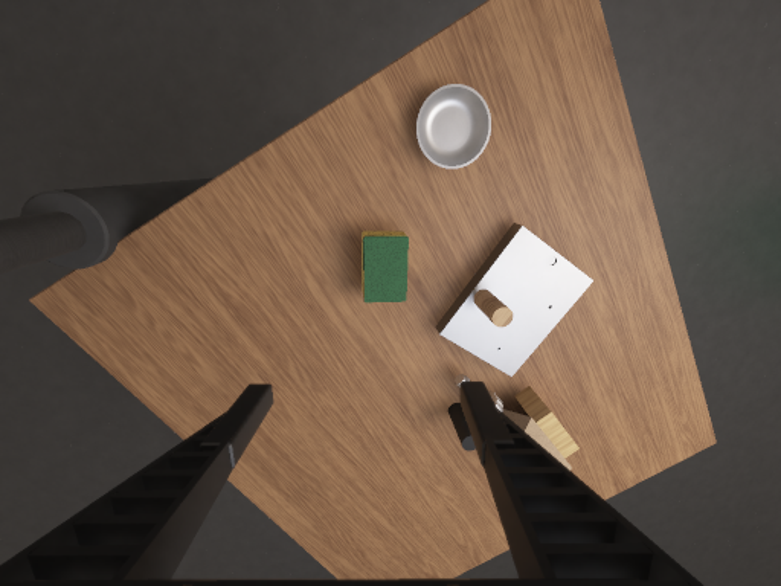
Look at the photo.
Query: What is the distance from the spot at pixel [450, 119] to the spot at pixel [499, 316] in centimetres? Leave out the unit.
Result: 24.5
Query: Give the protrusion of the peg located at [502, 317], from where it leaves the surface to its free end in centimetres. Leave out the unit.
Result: 6.6
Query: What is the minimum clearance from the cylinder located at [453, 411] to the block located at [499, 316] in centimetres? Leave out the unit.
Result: 8.9
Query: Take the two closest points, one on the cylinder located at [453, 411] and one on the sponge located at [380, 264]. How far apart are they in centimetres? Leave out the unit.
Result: 21.7
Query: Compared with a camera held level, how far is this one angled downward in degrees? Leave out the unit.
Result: 69
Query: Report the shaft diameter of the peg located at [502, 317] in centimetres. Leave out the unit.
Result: 2.7
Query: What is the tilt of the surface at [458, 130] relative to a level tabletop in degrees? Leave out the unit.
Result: 0
